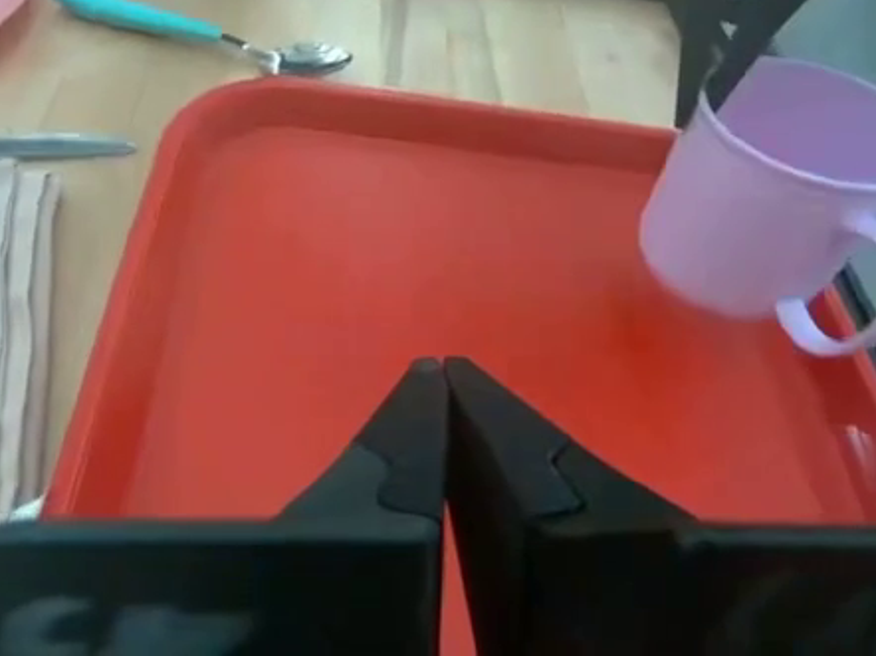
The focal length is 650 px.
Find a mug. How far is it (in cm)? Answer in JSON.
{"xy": [722, 256], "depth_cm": 26.7}
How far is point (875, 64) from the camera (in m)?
2.376
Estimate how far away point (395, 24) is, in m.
0.461
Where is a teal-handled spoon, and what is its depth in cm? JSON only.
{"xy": [308, 58], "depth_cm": 39.7}
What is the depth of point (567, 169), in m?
0.391
